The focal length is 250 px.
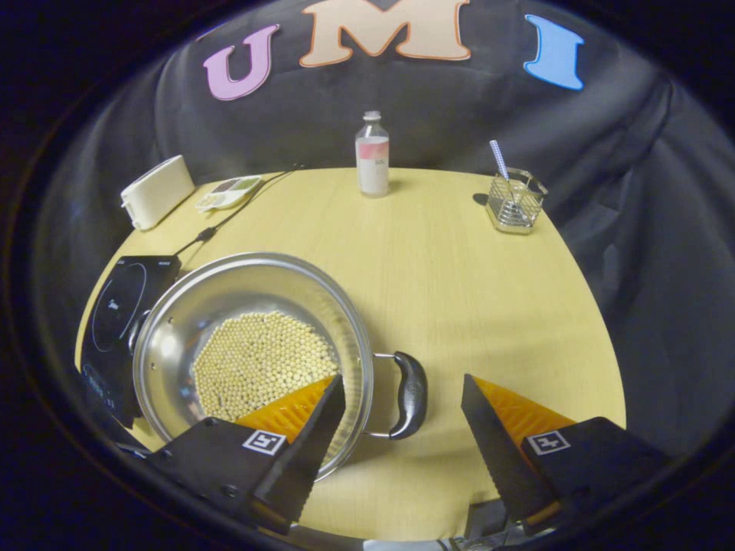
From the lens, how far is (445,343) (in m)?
0.251

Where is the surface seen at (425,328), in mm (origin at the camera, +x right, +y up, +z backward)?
(65, -69, -267)

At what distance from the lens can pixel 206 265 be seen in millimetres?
250

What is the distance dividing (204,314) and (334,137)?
1.869 ft

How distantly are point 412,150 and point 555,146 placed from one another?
0.391 metres

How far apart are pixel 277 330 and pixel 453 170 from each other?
610 millimetres

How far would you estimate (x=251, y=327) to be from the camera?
0.903ft

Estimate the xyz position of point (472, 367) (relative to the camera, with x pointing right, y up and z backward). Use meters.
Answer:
(0.108, -0.112, -0.225)

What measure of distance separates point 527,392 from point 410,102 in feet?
2.237

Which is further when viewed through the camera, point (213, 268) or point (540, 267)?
point (540, 267)

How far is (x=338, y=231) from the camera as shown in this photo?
0.413 metres

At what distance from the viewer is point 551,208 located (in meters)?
0.569

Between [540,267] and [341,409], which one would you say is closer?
[341,409]

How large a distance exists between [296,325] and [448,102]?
61.5 cm

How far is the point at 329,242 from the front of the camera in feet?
1.280

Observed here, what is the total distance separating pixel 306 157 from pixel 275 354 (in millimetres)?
608

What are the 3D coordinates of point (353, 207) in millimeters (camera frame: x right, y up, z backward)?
(-31, 154, -472)

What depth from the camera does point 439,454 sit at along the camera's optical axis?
0.532 feet

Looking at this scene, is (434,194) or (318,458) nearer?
(318,458)

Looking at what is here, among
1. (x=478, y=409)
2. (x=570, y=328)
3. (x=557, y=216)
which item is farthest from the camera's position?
(x=557, y=216)

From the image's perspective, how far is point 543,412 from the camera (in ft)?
0.242

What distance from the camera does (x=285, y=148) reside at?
0.589 meters

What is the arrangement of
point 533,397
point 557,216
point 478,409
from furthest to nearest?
point 557,216
point 533,397
point 478,409
